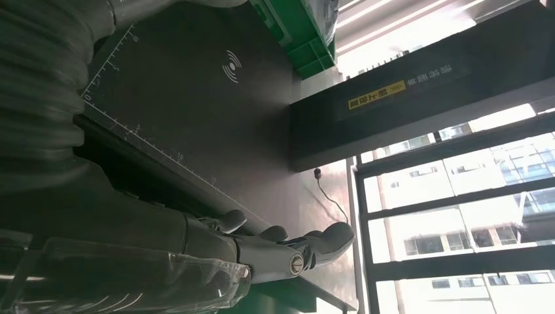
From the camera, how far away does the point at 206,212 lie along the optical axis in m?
0.319

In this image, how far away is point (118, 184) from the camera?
274 mm

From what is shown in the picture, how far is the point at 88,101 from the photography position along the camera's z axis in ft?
0.730

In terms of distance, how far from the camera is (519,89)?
33.7cm

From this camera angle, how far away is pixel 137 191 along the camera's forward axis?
0.935 feet
